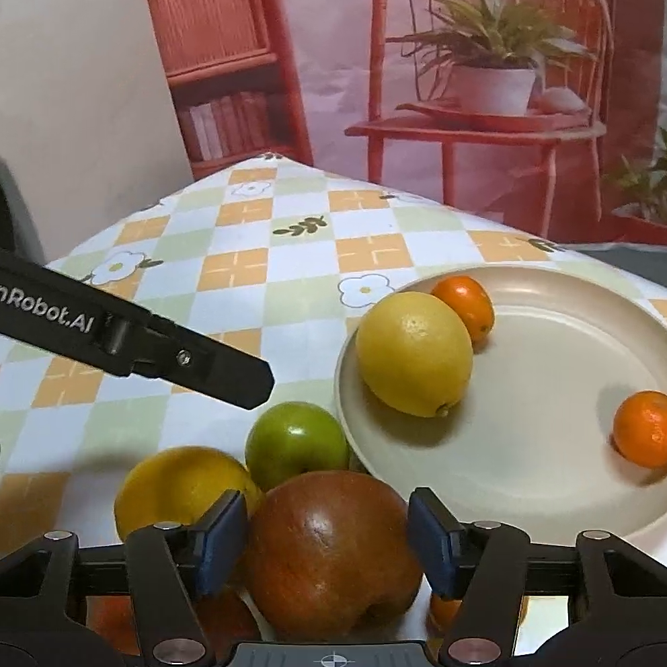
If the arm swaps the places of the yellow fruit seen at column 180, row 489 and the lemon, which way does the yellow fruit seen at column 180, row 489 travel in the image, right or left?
Right
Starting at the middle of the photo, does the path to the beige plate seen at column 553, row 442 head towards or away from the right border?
Towards
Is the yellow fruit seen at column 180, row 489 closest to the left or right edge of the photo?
Left
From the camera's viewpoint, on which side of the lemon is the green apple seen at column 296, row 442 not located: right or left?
Right
